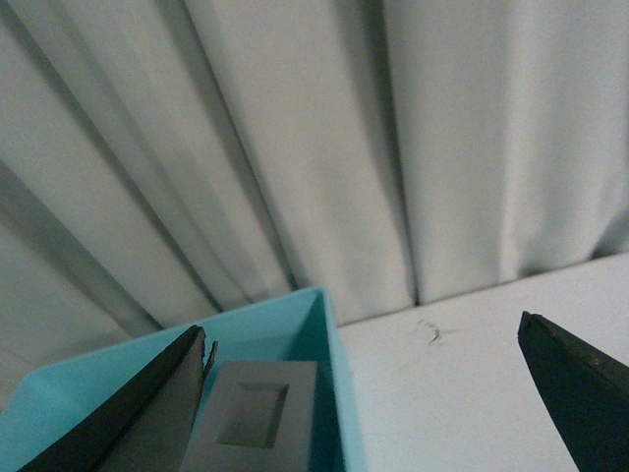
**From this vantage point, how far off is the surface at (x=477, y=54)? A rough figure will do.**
It's about 24 cm away.

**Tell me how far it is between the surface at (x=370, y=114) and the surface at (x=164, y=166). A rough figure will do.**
My estimate is 15 cm.

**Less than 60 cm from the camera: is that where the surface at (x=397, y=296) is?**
yes

